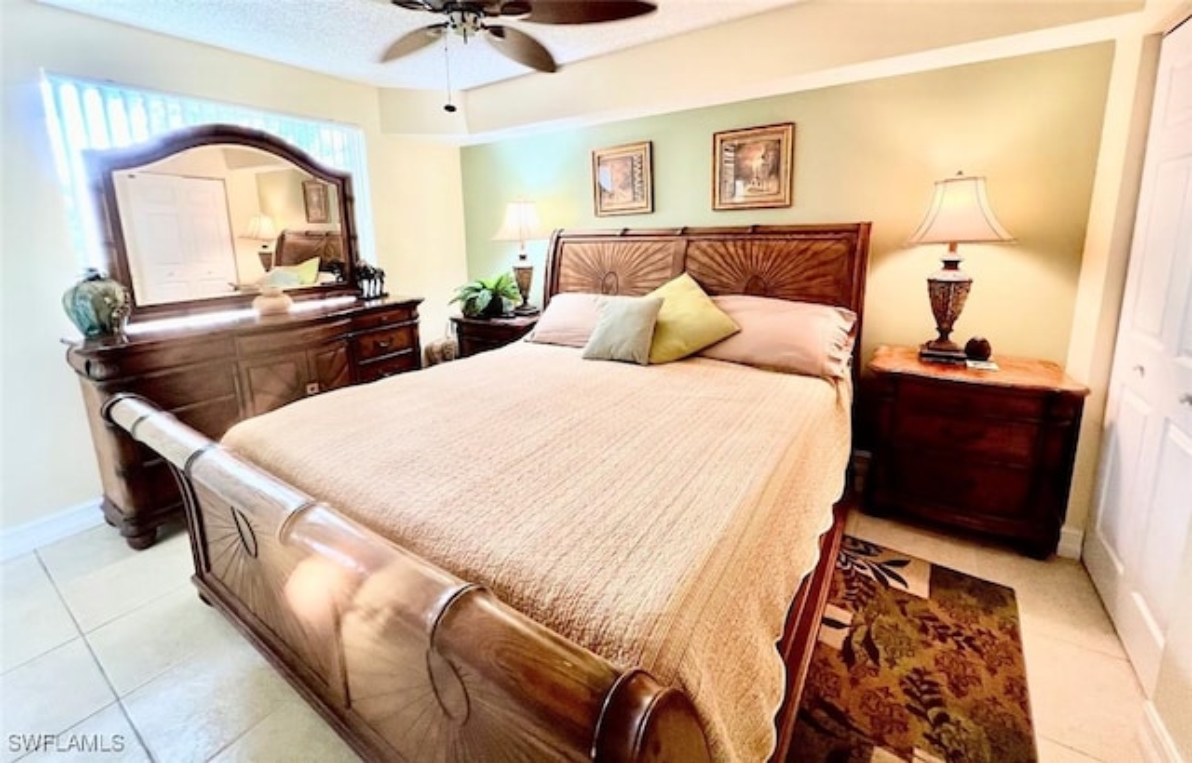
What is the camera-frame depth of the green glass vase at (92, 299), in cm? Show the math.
Edges: (94, 268), (94, 340)
Physical span across the view ≈ 32.1 cm
Apparent span = 340 - 268 = 72 px
Focal length ≈ 550 px
Distance from the camera = focal length * physical span / apparent span = 550 * 32.1 / 72 = 245.2 cm
